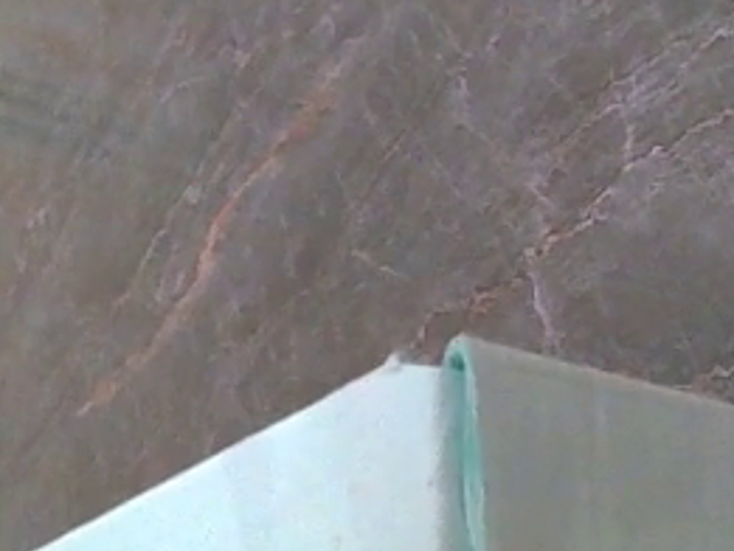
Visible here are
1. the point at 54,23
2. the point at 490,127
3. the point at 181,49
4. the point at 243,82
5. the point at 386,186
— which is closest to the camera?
the point at 490,127

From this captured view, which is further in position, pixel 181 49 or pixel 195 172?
pixel 181 49

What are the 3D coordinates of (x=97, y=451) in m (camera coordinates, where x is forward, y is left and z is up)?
(0.411, 0.095, -0.064)

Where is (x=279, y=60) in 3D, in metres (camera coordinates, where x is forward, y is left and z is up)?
(0.360, 0.026, 0.067)

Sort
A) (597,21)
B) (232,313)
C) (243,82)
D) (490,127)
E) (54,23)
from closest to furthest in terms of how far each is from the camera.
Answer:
1. (597,21)
2. (490,127)
3. (232,313)
4. (243,82)
5. (54,23)

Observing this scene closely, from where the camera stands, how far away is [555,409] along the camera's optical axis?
0.334ft

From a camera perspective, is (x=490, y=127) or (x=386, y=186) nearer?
(x=490, y=127)

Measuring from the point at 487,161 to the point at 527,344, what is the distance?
4.9 centimetres

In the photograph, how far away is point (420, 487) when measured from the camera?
0.10 m

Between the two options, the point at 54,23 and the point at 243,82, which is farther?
the point at 54,23

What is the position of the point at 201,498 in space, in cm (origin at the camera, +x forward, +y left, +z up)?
(12.6, 1.8, -2.5)

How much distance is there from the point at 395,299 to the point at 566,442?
0.18 metres

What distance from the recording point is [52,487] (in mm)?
438

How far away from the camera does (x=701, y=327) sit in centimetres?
19.9

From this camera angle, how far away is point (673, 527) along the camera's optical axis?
0.347 feet

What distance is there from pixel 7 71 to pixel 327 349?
0.36 meters

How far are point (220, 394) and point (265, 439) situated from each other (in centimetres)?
23.1

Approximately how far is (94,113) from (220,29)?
0.349 feet

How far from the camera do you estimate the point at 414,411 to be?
0.10 m

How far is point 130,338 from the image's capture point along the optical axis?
40.6cm

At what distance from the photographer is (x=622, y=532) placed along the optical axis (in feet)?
0.33

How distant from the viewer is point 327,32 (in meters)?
0.34

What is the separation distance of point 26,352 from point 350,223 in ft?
0.77
